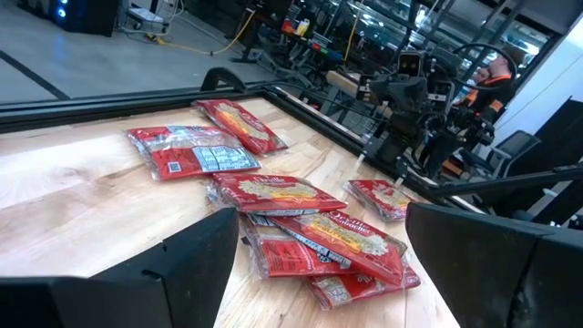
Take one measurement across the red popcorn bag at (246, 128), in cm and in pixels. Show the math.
Actual size ~ 15.2 cm
Edge pixels: (210, 100), (274, 150)
Apparent size = sqrt((274 - 210)**2 + (150 - 100)**2) = 81 px
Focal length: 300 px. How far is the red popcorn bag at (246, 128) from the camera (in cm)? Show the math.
Distance = focal length * actual size / apparent size = 300 * 15.2 / 81 = 56.3 cm
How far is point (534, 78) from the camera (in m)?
4.042
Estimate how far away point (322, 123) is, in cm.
81.1
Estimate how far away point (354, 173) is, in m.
0.649
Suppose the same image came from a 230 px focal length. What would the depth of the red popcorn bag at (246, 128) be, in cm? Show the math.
Distance = focal length * actual size / apparent size = 230 * 15.2 / 81 = 43.2 cm
